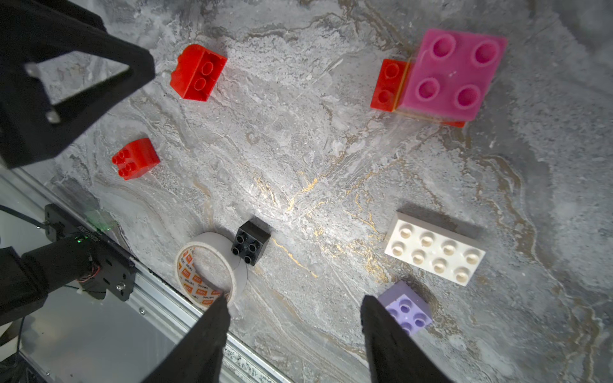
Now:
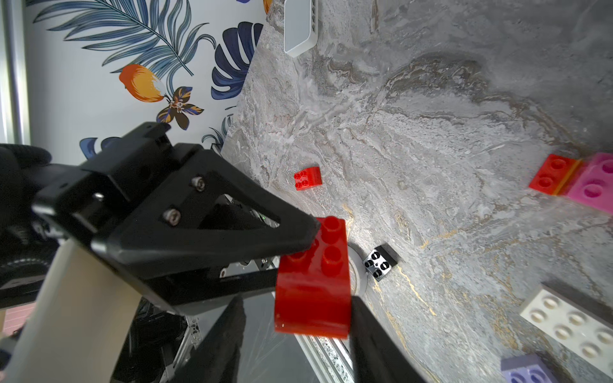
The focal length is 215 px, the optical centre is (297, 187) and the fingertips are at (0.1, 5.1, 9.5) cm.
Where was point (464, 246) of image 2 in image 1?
[327, 195]
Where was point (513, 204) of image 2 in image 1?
[362, 132]
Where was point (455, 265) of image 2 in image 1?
[323, 218]
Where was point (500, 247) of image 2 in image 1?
[359, 185]
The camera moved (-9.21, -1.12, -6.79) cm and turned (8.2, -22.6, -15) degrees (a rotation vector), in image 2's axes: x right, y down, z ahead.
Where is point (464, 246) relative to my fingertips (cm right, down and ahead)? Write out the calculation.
In image 1: (327, 195)
Lens distortion: small
Without the rotation = (327, 195) rotated by (-8.2, 22.6, 15) degrees = (416, 251)
Shift in x = 416 - 464 = -48 px
Pixels from centre = 416 - 297 = 119 px
Depth = (focal length * move right - pixels from centre * move ahead) / shift = (215 * (-9.21) - 119 * (-6.79)) / (-48) = (-1980.15 - (-808.01)) / (-48) = -1172.14 / (-48) = 24.4 cm
Right of the camera: about 19.0 cm
Down from the camera: about 6.3 cm
Offset = (right, down, depth) - fingertips = (19.0, 6.3, 24.4) - (0.1, 5.1, 9.5) = (18.9, 1.2, 14.9) cm
Between the fingers? no
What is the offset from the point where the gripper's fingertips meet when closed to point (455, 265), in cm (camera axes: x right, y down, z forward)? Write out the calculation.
In image 1: (323, 218)
Lens distortion: small
Without the rotation = (323, 218) rotated by (-8.2, 22.6, 15) degrees = (405, 276)
Shift in x = 405 - 455 = -50 px
Pixels from centre = 405 - 297 = 108 px
Depth = (focal length * move right - pixels from centre * move ahead) / shift = (215 * (-9.21) - 108 * (-6.79)) / (-50) = (-1980.15 - (-733.32)) / (-50) = -1246.83 / (-50) = 24.9 cm
Right of the camera: about 18.4 cm
Down from the camera: about 8.5 cm
Offset = (right, down, depth) - fingertips = (18.4, 8.5, 24.9) - (0.1, 5.1, 9.5) = (18.3, 3.4, 15.4) cm
Between the fingers? no
